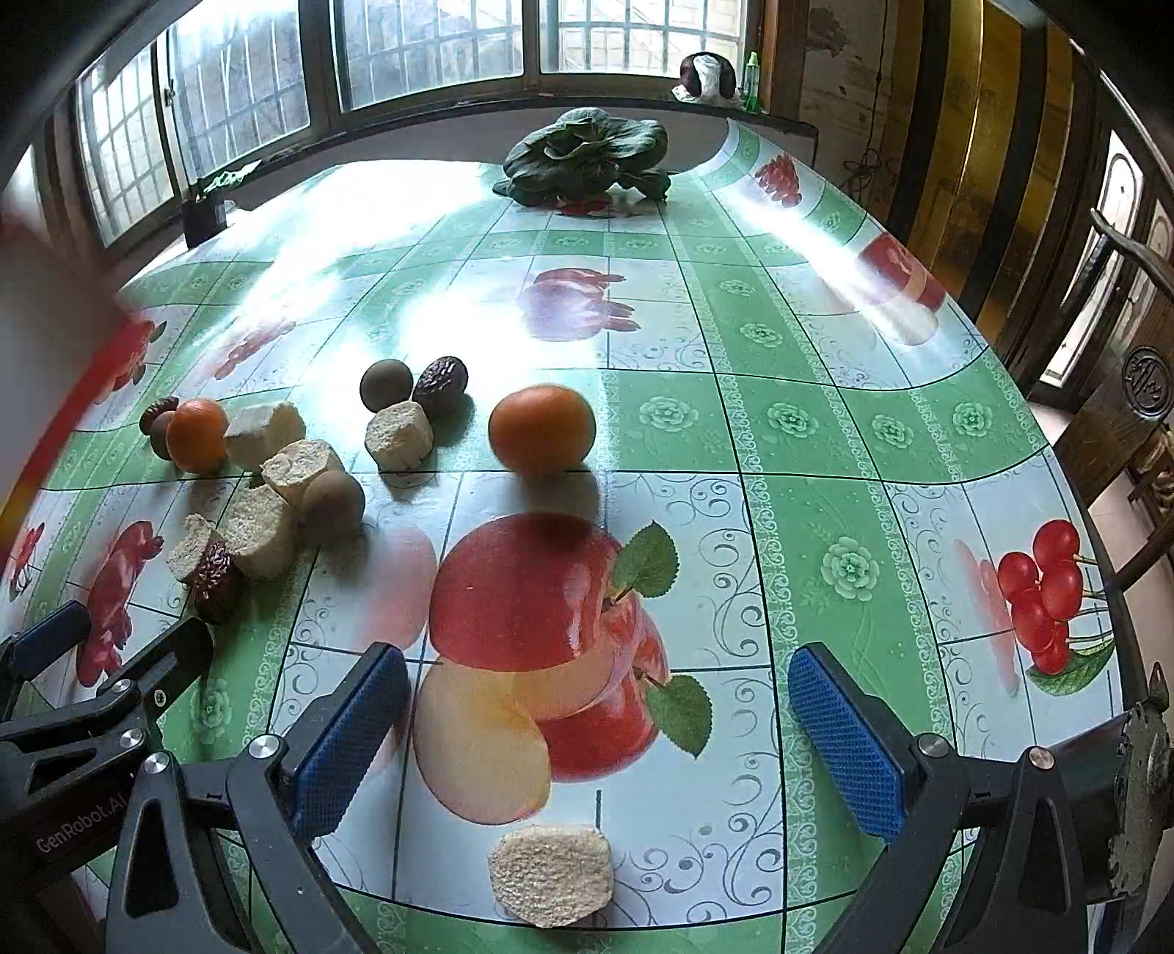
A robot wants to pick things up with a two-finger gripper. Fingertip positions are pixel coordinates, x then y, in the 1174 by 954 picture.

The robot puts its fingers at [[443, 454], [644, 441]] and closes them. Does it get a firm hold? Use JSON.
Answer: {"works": true}

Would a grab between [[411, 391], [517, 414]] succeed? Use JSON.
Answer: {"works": false, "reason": "misses"}

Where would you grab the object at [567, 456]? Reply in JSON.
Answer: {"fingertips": [[481, 432], [616, 466]]}

